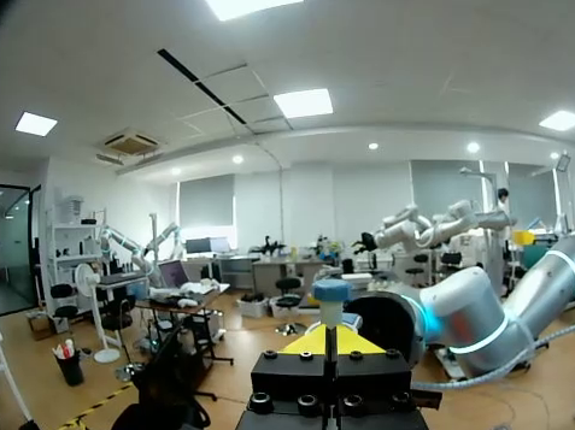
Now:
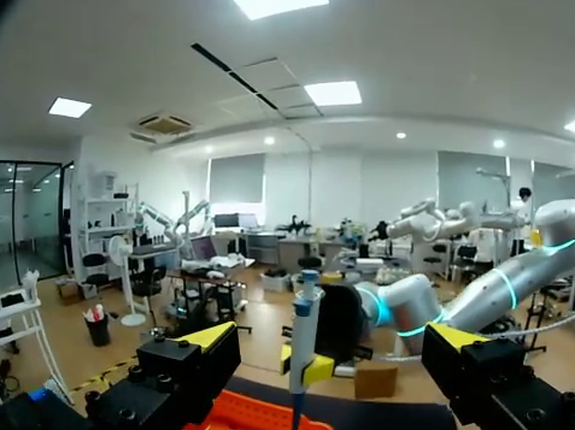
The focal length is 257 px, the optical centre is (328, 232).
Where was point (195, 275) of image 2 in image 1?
[166, 304]
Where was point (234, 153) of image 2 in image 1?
[202, 175]
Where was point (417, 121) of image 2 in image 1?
[390, 128]
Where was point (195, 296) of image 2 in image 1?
[169, 328]
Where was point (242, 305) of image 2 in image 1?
[221, 334]
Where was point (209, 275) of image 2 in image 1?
[180, 303]
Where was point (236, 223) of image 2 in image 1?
[208, 248]
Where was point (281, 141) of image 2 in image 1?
[250, 159]
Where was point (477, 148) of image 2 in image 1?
[451, 154]
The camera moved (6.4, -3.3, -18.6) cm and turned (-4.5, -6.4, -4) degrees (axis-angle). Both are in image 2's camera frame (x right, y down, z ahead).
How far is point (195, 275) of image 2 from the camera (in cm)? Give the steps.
Match in image 1: (166, 304)
Lens distortion: too large to triangulate
Depth ≈ 169.9 cm
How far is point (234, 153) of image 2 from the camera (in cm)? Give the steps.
Match in image 1: (202, 175)
Lens distortion: too large to triangulate
Depth ≈ 512.6 cm
